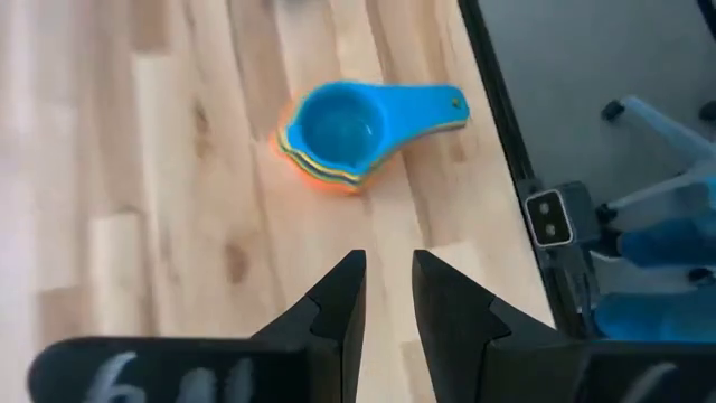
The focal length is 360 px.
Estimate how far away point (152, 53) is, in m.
0.323
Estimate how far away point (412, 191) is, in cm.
31.7
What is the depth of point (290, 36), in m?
0.338
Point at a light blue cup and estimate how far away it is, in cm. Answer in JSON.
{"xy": [356, 119], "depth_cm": 26.0}
